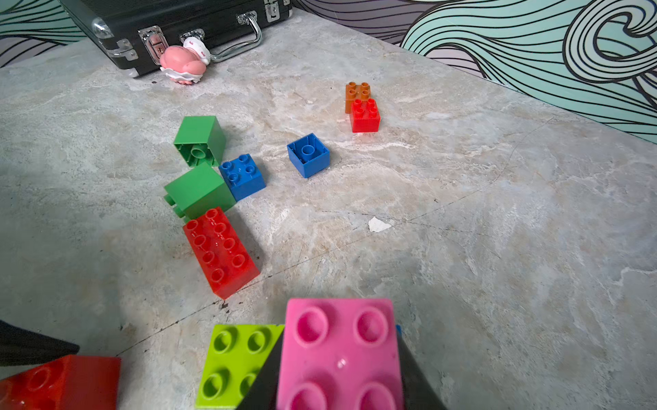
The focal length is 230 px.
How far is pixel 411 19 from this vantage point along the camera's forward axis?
41.4 cm

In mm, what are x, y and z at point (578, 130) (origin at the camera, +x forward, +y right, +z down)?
(316, 335, -92)

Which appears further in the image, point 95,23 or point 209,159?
point 95,23

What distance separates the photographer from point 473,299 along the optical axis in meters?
0.186

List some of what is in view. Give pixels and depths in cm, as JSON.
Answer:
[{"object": "lime brick", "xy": [232, 362], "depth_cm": 10.9}, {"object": "pink brick", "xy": [340, 351], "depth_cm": 6.4}]

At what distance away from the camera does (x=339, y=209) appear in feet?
0.729

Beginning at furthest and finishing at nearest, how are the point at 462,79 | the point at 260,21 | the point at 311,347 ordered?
1. the point at 260,21
2. the point at 462,79
3. the point at 311,347

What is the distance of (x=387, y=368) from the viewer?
63 millimetres

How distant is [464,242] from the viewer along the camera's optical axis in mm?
213

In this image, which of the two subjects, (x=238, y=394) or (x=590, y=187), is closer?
(x=238, y=394)

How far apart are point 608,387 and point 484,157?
0.206 m

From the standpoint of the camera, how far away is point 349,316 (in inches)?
2.71

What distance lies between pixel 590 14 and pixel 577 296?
0.344m

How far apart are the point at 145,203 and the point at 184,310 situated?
0.357 feet

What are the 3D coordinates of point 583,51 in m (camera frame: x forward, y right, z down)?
(0.316, 0.343, -0.195)

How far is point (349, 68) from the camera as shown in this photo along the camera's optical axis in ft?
1.188

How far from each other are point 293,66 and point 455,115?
0.246m

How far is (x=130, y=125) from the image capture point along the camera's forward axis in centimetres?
26.6
